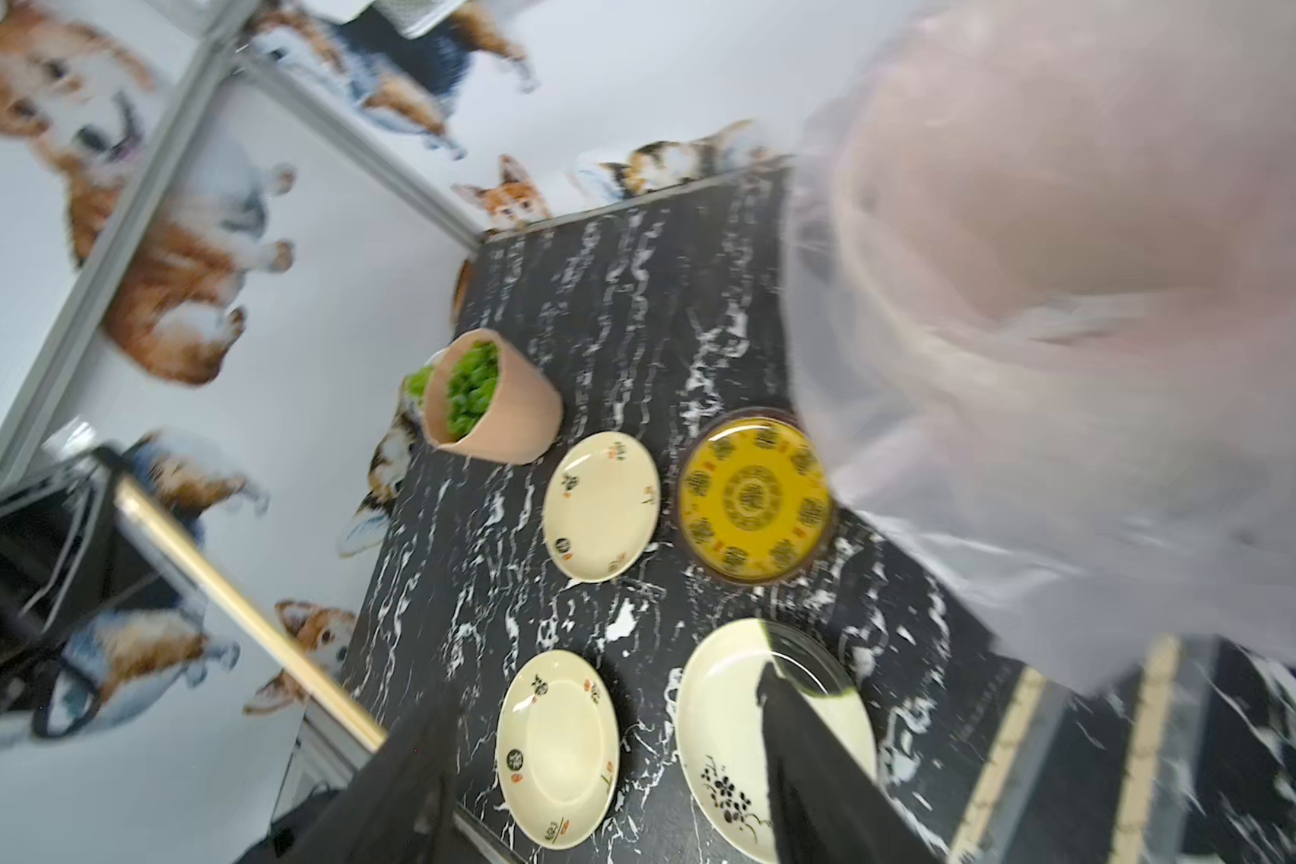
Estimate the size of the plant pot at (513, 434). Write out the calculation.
True size ≈ 16.5 cm
Edge pixels: (428, 380), (562, 414)
Size in the image = √((562 − 428)² + (414 − 380)²) = 138 px
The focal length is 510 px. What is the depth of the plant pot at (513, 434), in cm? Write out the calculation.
Distance = focal length × true size ÷ size in the image = 510 × 16.5 ÷ 138 = 61.0 cm
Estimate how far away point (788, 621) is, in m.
0.41
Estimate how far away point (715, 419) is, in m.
0.51
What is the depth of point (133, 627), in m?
0.60
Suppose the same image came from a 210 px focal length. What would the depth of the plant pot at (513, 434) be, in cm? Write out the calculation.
Distance = focal length × true size ÷ size in the image = 210 × 16.5 ÷ 138 = 25.1 cm
